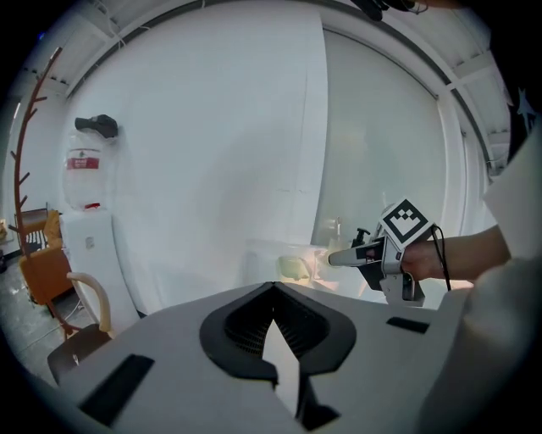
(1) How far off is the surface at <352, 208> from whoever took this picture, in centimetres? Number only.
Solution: 62.3
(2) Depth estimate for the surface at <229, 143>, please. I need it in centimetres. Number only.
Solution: 42.1
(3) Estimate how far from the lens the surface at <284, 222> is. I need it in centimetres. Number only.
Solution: 46.9
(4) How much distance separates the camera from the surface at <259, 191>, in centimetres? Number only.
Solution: 45.0
